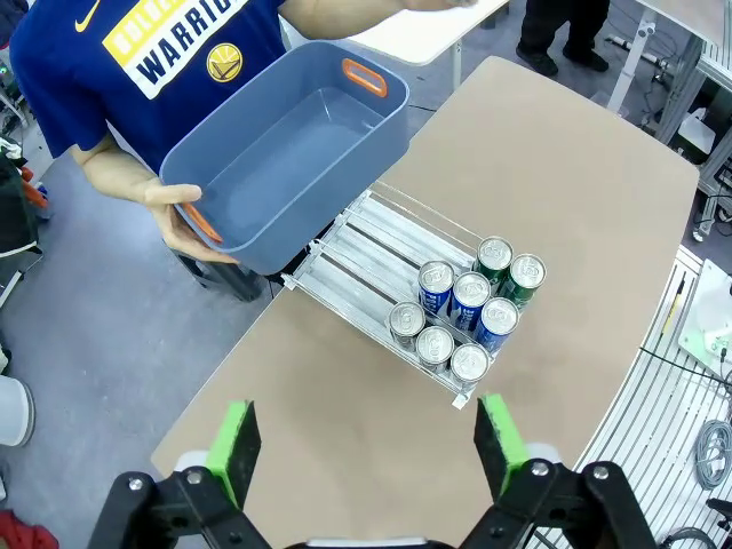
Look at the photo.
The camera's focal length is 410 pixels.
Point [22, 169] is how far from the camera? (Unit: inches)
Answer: 76.7in
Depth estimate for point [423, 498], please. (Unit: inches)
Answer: 23.0in
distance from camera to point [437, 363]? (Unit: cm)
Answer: 54.1cm
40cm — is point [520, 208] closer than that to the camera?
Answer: no
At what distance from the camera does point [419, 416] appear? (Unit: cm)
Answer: 63.4cm
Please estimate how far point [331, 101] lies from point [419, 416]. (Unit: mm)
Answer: 514mm
